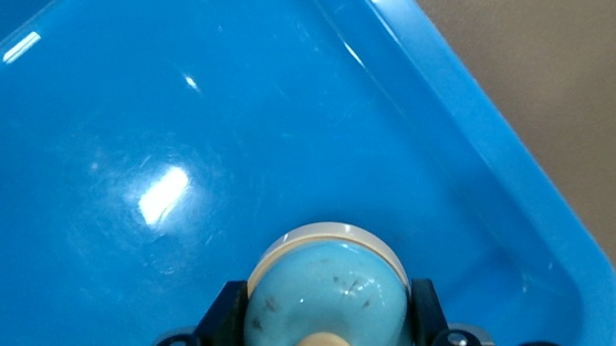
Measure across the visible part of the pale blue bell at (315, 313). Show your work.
Actual span ≈ 5.2 cm
Opposite edges: (246, 313), (407, 313)
Span in the image = 407 - 246 = 161 px
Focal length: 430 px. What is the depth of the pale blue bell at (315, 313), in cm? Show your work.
Depth = focal length × actual span / span in the image = 430 × 5.2 / 161 = 13.9 cm
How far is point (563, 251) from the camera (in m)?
0.150
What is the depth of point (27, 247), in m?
0.177
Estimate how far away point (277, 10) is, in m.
0.174
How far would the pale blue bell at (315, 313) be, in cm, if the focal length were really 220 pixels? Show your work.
Depth = focal length × actual span / span in the image = 220 × 5.2 / 161 = 7.1 cm
